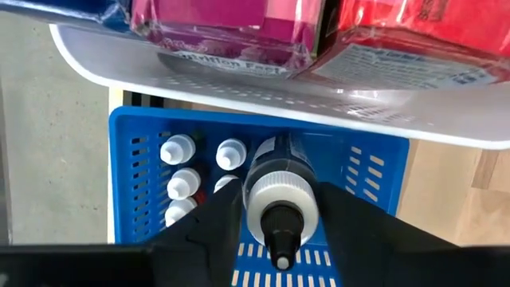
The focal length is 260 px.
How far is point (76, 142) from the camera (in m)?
1.093
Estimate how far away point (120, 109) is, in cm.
13.0
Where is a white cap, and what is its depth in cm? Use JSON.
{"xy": [178, 148], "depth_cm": 14.9}
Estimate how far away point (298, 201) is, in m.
0.094
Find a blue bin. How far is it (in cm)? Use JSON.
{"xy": [358, 159], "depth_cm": 16.3}
